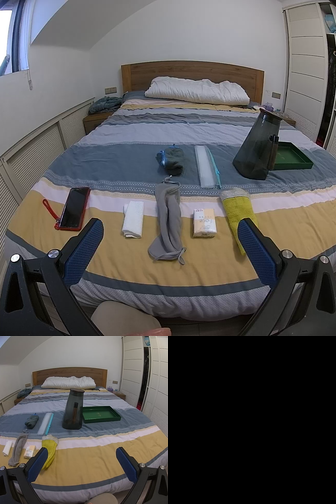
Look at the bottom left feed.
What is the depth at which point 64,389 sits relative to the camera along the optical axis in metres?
1.469

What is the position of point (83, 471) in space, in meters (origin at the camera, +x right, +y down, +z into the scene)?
(0.002, 0.205, 0.287)

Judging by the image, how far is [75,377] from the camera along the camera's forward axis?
1.533 meters

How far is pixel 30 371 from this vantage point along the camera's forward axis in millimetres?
1430

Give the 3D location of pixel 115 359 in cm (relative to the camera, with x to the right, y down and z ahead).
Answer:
(82.9, -156.9, 161.9)

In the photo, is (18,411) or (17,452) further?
(18,411)

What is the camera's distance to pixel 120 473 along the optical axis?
274 mm

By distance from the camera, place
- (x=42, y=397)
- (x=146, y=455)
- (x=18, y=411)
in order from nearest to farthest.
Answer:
(x=146, y=455) < (x=18, y=411) < (x=42, y=397)

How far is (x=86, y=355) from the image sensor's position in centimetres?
149.5

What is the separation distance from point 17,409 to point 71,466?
0.888m

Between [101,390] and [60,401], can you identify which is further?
[101,390]

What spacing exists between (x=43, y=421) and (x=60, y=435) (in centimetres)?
20.4

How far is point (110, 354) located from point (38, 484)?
2471 mm

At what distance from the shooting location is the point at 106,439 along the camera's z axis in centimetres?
44.9

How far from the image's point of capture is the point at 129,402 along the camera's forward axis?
176.5 cm

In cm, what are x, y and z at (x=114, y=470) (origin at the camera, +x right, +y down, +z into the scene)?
(13.4, 21.3, 28.8)

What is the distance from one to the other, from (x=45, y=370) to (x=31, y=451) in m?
1.863

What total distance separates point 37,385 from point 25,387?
0.471 metres

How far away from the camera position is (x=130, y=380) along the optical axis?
5.254 feet

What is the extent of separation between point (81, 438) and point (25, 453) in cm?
30.7

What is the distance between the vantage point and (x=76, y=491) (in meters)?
0.210

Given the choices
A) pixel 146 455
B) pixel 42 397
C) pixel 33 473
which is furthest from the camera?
pixel 42 397

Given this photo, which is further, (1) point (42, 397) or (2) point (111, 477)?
(1) point (42, 397)
